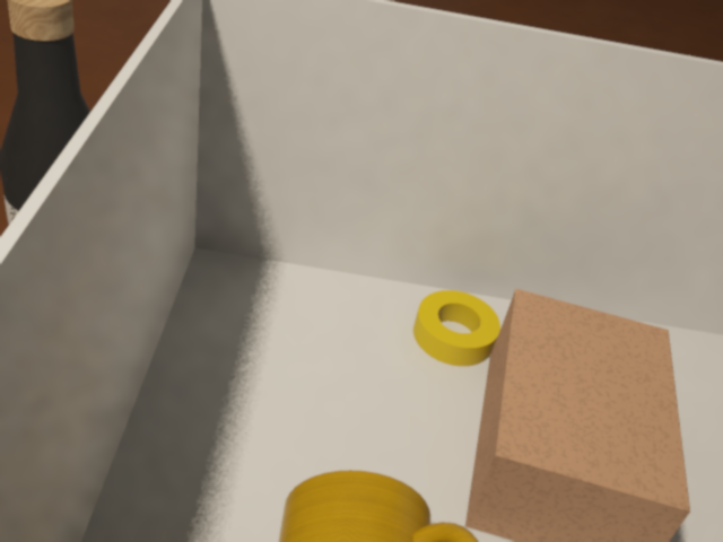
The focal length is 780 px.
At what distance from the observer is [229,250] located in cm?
61.3

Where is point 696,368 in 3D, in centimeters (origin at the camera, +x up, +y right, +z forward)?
(-7.5, 25.6, 59.7)

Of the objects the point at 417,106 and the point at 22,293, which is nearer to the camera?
the point at 22,293

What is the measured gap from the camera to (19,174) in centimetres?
42.1

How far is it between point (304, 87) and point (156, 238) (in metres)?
0.143

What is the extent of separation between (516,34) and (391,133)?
106 millimetres

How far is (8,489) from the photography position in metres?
0.292

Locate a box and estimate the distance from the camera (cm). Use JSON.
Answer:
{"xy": [578, 429], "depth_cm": 43.6}

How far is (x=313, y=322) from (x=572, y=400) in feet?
0.654

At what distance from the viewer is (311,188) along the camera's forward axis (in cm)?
57.2

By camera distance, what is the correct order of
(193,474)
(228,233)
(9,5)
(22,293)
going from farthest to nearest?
1. (228,233)
2. (193,474)
3. (9,5)
4. (22,293)

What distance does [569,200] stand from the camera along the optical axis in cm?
56.4

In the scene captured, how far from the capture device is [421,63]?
0.506 m

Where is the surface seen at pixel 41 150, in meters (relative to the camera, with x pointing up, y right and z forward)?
(0.064, -0.171, 0.416)

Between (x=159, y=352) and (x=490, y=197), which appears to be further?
(x=490, y=197)

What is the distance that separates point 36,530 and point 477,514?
236 mm

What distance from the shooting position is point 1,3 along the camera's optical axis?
90.2cm

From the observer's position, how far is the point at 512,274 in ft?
2.001
